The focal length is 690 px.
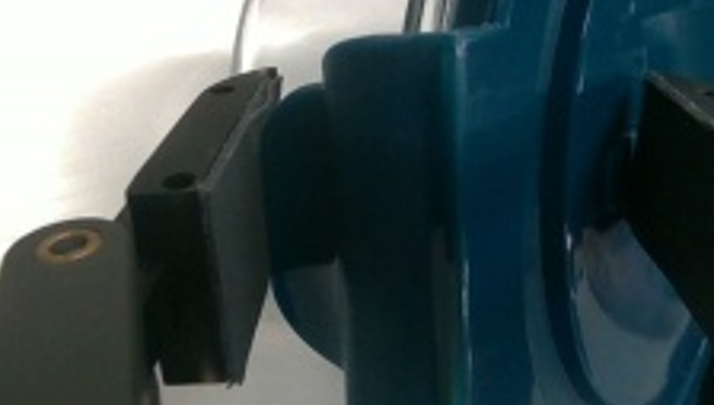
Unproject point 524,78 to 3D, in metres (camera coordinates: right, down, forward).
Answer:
(0.021, -0.015, 0.083)

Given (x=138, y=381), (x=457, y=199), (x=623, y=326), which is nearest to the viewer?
(x=138, y=381)

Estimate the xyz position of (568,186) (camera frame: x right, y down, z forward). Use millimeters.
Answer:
(29, -2, 93)

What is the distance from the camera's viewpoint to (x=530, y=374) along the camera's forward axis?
0.099 meters

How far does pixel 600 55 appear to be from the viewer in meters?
0.096

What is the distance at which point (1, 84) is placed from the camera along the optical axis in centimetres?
28.8

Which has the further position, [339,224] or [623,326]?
[623,326]

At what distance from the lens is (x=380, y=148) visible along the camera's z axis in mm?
81

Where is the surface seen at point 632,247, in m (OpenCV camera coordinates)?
(0.050, 0.008, 0.123)

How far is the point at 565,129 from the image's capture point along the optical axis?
0.292ft

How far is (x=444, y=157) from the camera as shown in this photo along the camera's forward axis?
0.254 ft

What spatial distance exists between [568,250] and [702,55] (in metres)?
0.073

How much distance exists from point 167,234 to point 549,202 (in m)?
0.049

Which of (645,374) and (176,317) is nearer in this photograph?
(176,317)

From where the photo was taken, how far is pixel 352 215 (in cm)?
8.7

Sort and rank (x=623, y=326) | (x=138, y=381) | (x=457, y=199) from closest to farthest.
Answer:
(x=138, y=381) → (x=457, y=199) → (x=623, y=326)

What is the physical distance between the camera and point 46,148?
0.297 metres

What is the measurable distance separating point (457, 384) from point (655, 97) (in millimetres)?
51

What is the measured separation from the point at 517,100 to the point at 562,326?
0.124 ft

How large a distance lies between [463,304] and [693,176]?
0.036 meters

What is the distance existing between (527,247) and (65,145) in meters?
0.257

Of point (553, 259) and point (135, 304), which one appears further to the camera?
point (553, 259)

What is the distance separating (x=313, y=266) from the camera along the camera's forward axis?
10.2cm
